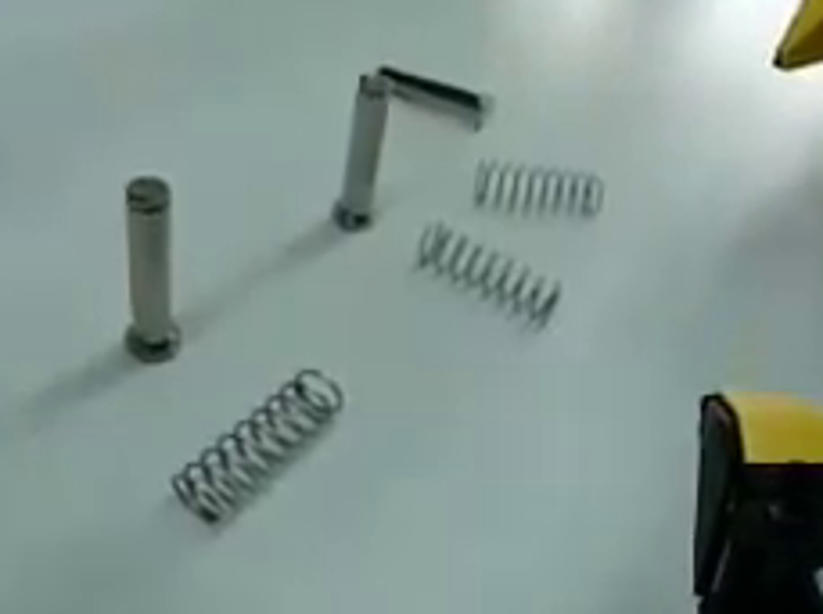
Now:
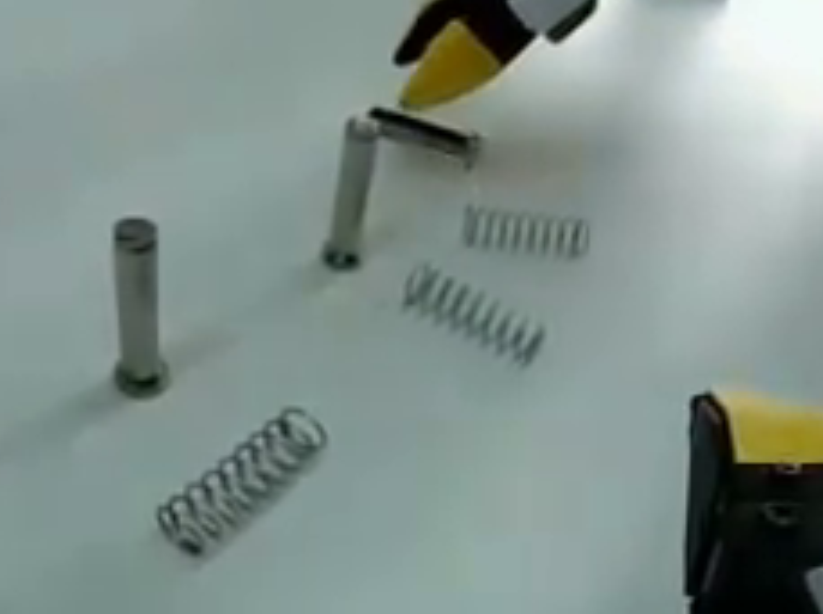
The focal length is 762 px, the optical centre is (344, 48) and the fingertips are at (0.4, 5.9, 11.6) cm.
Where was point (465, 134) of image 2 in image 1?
[475, 93]
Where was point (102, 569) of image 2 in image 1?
[115, 538]
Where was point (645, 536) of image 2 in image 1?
[655, 506]
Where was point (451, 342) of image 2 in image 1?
[465, 303]
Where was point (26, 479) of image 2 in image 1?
[37, 450]
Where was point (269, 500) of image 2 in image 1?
[285, 464]
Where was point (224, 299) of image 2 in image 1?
[237, 260]
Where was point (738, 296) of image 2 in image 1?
[750, 259]
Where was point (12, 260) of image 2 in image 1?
[16, 233]
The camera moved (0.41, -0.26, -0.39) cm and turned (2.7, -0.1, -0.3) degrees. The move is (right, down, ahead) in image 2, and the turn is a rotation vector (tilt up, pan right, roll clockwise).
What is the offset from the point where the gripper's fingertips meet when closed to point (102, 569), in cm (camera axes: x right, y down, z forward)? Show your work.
In image 1: (115, 538)
Lens distortion: too large to triangulate
Estimated depth: about 15.0 cm
Right of the camera: about -6.0 cm
Down from the camera: about 13.0 cm
From the fingertips = (right, down, depth) - fingertips = (-6.0, 13.0, 15.0) - (0.4, 5.9, 11.6) = (-6.4, 7.1, 3.4) cm
Would closing now pinch that exact spot? no
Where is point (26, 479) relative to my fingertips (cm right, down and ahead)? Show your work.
In image 1: (37, 450)
Lens distortion: too large to triangulate
Estimated depth: about 17.0 cm
Right of the camera: about -8.6 cm
Down from the camera: about 11.7 cm
From the fingertips = (right, down, depth) - fingertips = (-8.6, 11.7, 17.0) - (0.4, 5.9, 11.6) = (-9.0, 5.8, 5.4) cm
Would closing now pinch that exact spot? no
